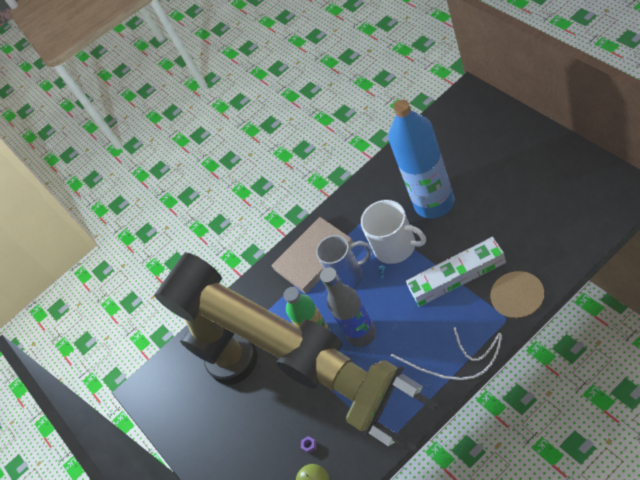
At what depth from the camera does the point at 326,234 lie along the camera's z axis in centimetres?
194.5

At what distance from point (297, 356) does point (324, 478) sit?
0.256 m

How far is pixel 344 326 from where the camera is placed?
172.8 centimetres

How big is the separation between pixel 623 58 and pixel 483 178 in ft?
3.766

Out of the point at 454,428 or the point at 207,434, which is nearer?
the point at 207,434

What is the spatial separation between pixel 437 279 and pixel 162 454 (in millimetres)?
646

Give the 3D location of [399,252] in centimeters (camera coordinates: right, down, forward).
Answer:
(16.2, 2.6, 185.1)

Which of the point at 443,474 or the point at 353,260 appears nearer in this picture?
the point at 353,260

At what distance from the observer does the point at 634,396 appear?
2223 millimetres

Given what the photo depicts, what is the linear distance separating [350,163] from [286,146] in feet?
0.835

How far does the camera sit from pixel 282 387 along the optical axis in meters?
1.798

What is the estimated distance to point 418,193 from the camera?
1.847 metres

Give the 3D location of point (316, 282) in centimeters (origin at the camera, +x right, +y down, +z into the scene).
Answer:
(-0.7, 9.0, 190.8)

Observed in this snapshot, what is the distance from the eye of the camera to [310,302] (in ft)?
5.699

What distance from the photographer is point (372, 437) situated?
5.518 ft

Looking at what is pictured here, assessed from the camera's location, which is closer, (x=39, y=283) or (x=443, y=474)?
(x=443, y=474)

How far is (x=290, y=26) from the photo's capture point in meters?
3.369
